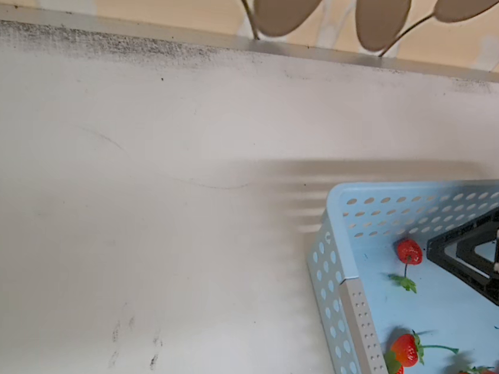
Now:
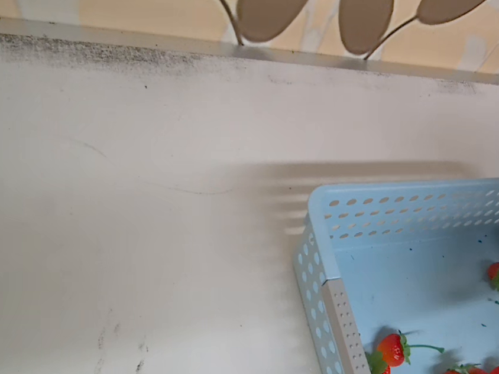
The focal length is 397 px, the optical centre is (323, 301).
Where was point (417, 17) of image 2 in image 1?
[434, 15]
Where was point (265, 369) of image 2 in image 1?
[279, 367]
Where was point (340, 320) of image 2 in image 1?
[358, 320]
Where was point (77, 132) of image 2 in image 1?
[93, 124]
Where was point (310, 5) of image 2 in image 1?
[327, 0]
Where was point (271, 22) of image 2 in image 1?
[288, 17]
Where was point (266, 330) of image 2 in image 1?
[279, 327]
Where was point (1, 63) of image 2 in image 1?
[18, 52]
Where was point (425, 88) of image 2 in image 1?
[440, 86]
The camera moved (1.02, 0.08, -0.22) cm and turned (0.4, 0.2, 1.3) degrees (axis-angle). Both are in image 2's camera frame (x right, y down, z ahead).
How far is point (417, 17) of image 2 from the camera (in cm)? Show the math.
Match in image 1: (434, 15)
Lens distortion: small, but non-square pixels can throw off triangulation
Depth by eye: about 47.0 cm
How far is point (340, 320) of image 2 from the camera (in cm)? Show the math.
Match in image 1: (358, 320)
Lens distortion: small
Without the rotation = (358, 320) rotated by (-0.4, -0.2, -1.3) degrees = (357, 322)
Shift in x = 357 - 340 = 17 px
Pixels from centre = 357 - 323 = 34 px
Depth = (focal length * move right - pixels from centre * move ahead) / shift = (397 * 1.02 - 34 * (-0.22)) / 17 = (404.94 - (-7.48)) / 17 = 412.42 / 17 = 24.3 cm
